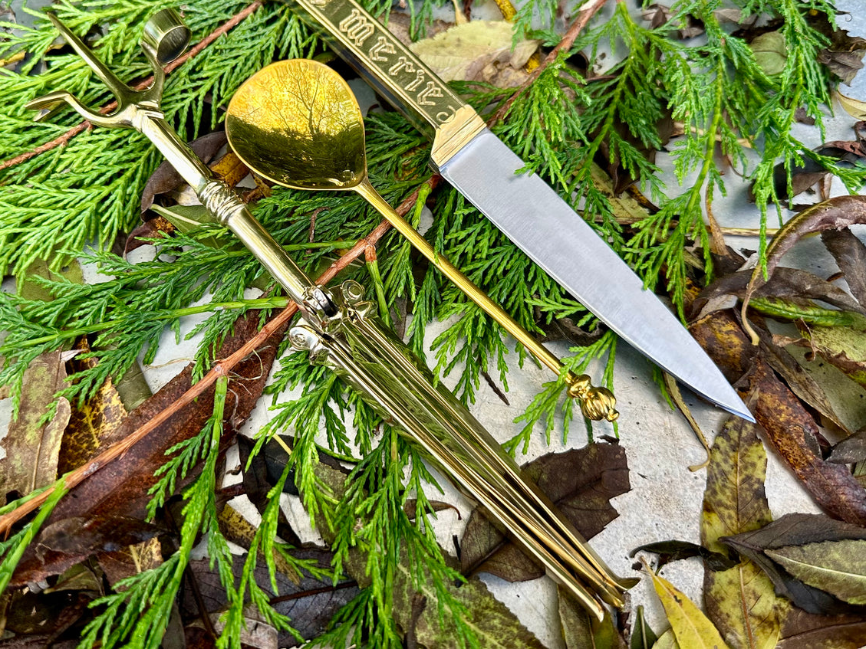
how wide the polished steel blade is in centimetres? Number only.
1.8
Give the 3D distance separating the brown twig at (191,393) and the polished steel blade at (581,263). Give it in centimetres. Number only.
12.1
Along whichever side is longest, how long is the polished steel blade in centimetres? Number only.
12.0
